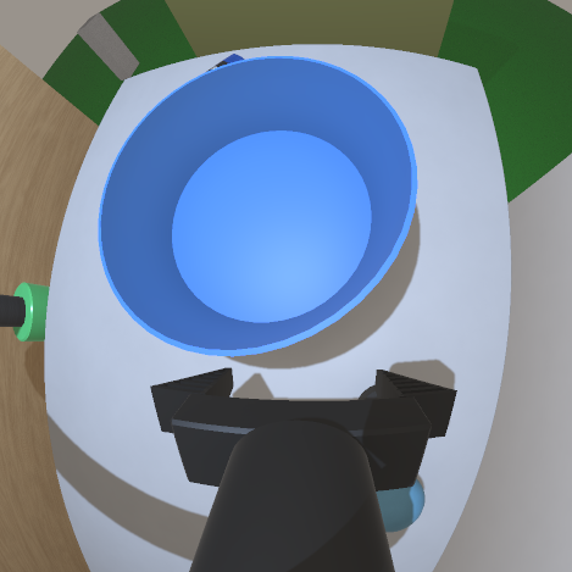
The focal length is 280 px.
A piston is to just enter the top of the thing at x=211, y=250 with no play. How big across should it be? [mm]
217 mm

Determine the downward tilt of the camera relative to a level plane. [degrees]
77 degrees

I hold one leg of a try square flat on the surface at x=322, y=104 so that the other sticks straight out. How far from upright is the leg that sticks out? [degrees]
79 degrees

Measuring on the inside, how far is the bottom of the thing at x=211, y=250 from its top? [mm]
83 mm

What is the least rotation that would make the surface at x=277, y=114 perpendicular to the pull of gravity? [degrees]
78 degrees

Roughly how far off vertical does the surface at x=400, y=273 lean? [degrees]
90 degrees

